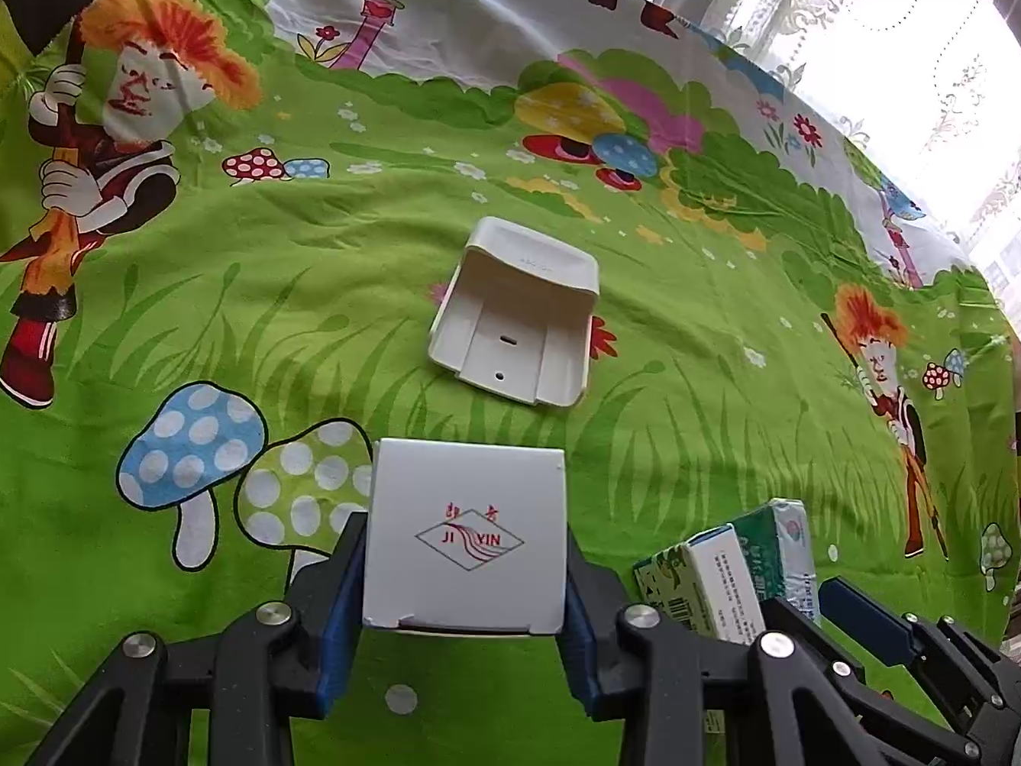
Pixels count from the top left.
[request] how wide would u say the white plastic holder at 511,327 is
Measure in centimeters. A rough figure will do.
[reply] around 6 centimeters
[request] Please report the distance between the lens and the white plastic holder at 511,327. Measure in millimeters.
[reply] around 202 millimeters
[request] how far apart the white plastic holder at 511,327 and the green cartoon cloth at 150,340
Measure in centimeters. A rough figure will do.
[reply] around 15 centimeters
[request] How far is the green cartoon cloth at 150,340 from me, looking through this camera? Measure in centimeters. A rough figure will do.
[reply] around 15 centimeters
